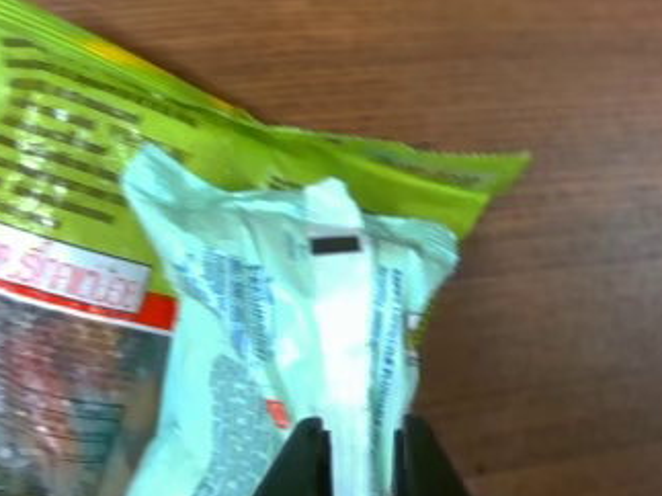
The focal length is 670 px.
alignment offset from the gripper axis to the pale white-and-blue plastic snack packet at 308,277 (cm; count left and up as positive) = (+1, +1)
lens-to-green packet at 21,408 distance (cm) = 15
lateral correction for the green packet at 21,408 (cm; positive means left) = +8
